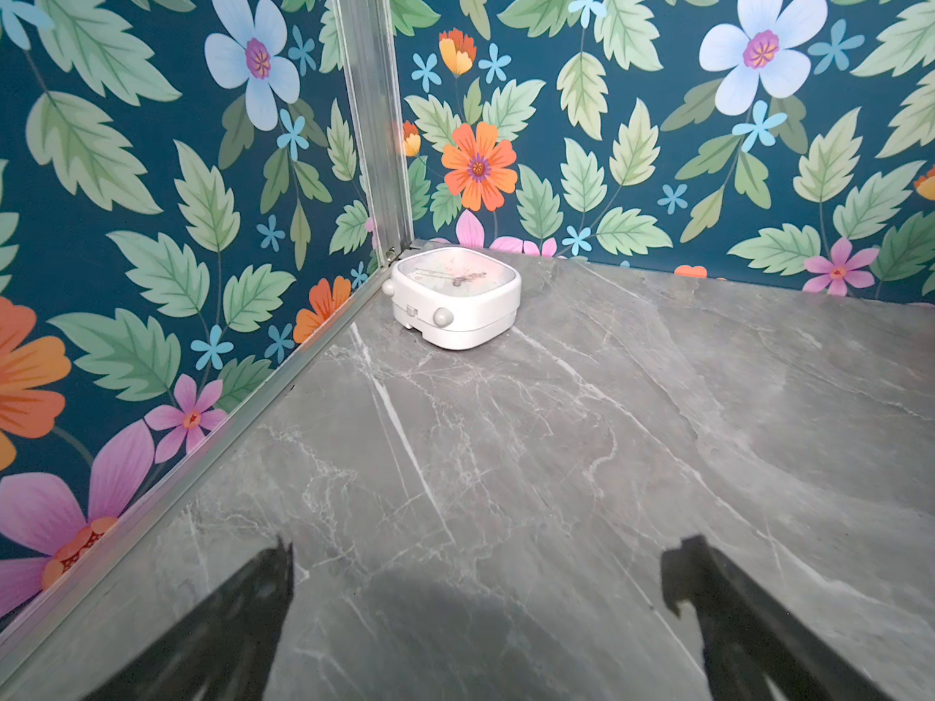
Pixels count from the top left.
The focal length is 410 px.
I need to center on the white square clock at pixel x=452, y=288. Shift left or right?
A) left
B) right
A)

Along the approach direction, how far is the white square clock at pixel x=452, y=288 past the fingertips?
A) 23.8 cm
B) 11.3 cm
A)

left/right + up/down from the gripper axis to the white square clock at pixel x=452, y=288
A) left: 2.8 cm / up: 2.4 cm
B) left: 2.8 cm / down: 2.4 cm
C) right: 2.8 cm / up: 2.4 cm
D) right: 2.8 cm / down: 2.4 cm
B)

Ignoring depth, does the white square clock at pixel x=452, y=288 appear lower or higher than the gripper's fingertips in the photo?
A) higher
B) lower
A)

